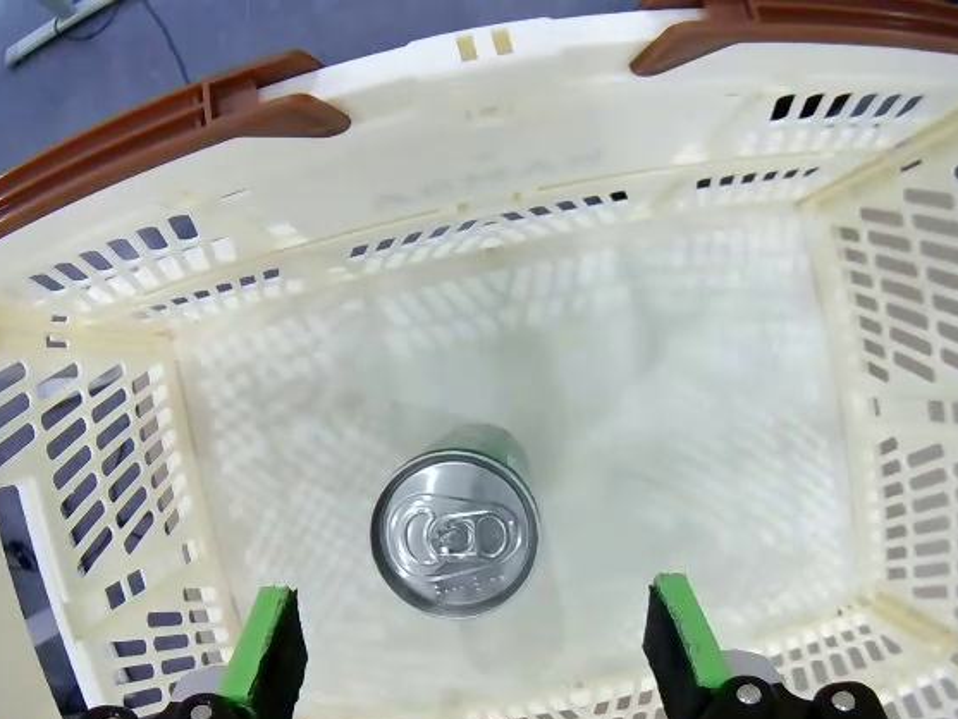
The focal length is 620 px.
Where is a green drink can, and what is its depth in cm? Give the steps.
Position in the image: (454, 515)
Edges: (372, 520), (537, 520)
Size in pixels = 537 - 372 = 165 px
Real size ≈ 5.0 cm
Distance = focal length * real size / size in pixels = 620 * 5.0 / 165 = 18.8 cm
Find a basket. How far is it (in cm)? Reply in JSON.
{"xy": [704, 250], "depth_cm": 30.2}
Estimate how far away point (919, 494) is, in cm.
24.8
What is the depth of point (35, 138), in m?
1.212
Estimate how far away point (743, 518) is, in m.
0.311
